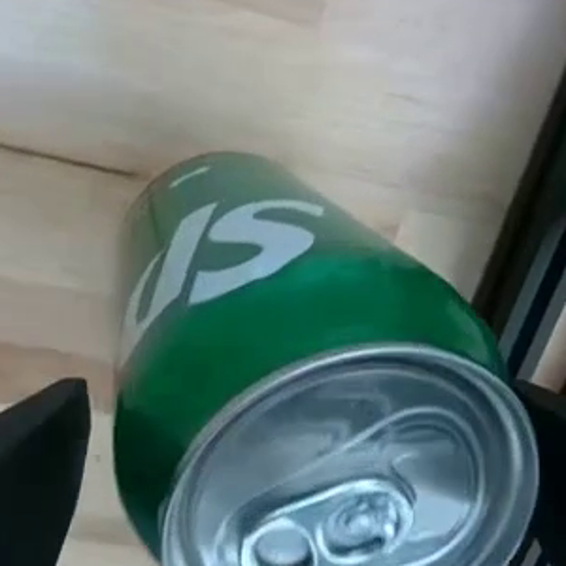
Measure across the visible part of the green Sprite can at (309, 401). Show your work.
Actual size ≈ 5.6 cm
Opposite edges: (117, 401), (517, 401)
Size in pixels = 517 - 117 = 400 px
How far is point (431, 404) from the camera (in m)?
0.08
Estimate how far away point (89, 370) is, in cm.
20.2
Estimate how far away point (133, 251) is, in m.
0.15
